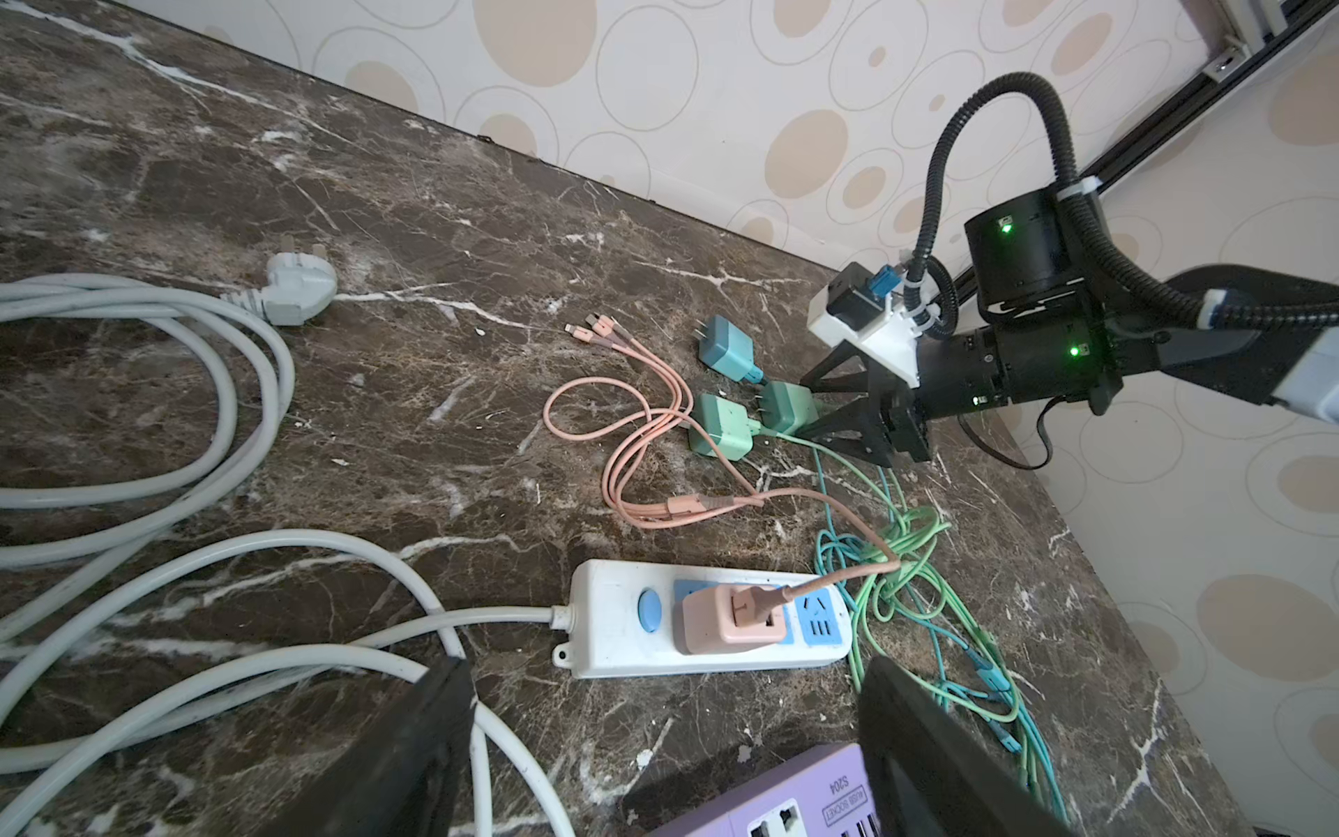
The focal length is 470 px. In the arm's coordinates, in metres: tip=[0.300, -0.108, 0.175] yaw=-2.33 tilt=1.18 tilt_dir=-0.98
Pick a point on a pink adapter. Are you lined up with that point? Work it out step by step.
Pink adapter: pixel (724, 616)
Going straight down, the gripper lands at: (495, 756)
Offset right in the image ≈ 0.083 m
Offset up in the image ≈ 0.049 m
Image right, in the arm's axes = (cos(yaw), sin(yaw)) = (cos(-2.33), sin(-2.33)) = (-0.688, -0.725)
Image up, in the arm's axes = (-sin(yaw), cos(yaw)) = (0.725, -0.688)
Move = offset right * image right + offset up * image up = 0.083 * (-0.688, -0.725) + 0.049 * (0.725, -0.688) = (-0.022, -0.094) m
New position = tip + move = (0.300, -0.108) + (-0.022, -0.094) = (0.278, -0.202) m
Distance to move = sqrt((-0.022)^2 + (-0.094)^2) = 0.097 m
Lined up (within 0.02 m)? 0.097 >= 0.02, so no
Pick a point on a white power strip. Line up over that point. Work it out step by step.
White power strip: pixel (616, 616)
Going straight down, the gripper lands at: (495, 756)
Offset right in the image ≈ 0.047 m
Offset up in the image ≈ 0.056 m
Image right, in the arm's axes = (cos(yaw), sin(yaw)) = (cos(-2.33), sin(-2.33)) = (-0.688, -0.725)
Image up, in the arm's axes = (-sin(yaw), cos(yaw)) = (0.725, -0.688)
Move = offset right * image right + offset up * image up = 0.047 * (-0.688, -0.725) + 0.056 * (0.725, -0.688) = (0.008, -0.073) m
New position = tip + move = (0.300, -0.108) + (0.008, -0.073) = (0.308, -0.181) m
Distance to move = sqrt(0.008^2 + (-0.073)^2) = 0.073 m
Lined up already (within 0.02 m)? 0.073 >= 0.02, so no
